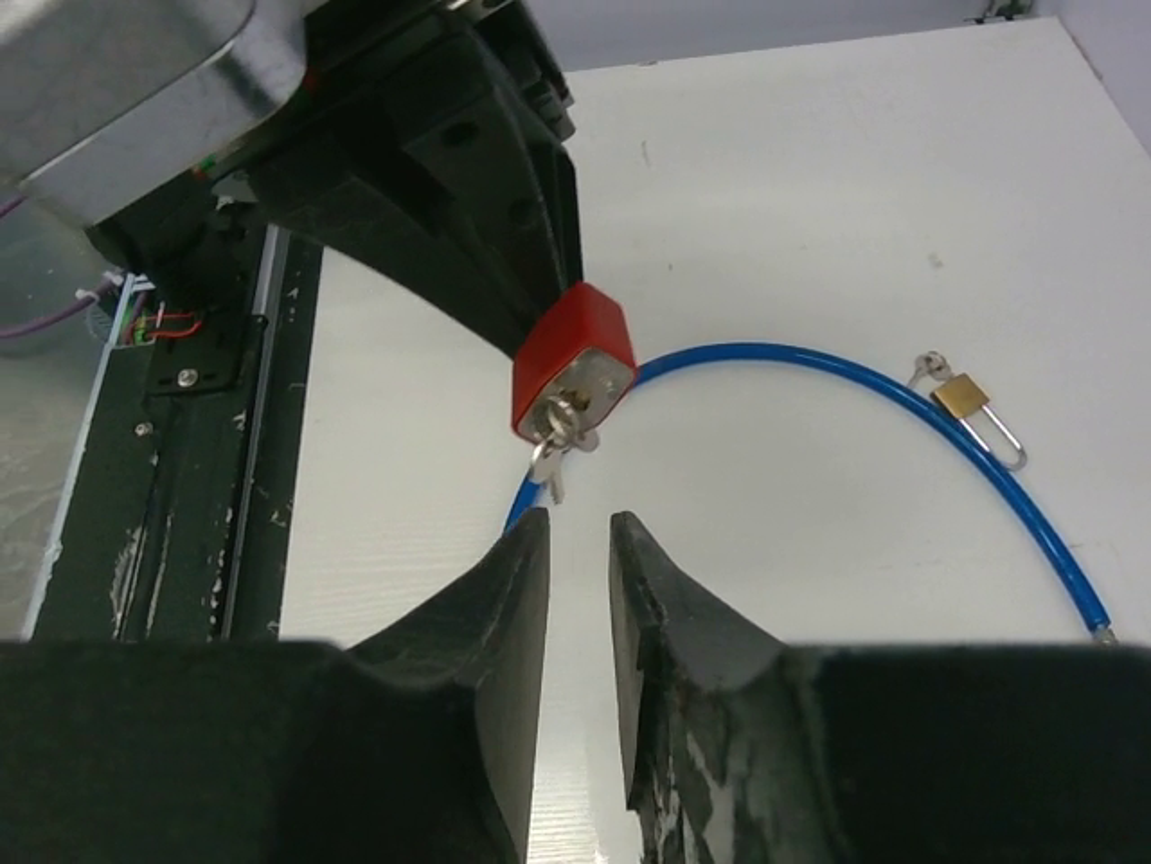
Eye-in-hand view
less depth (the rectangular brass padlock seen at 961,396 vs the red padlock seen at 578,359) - the red padlock
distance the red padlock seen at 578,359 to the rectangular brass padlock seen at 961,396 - 40.9 cm
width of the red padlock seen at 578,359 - 4.1 cm
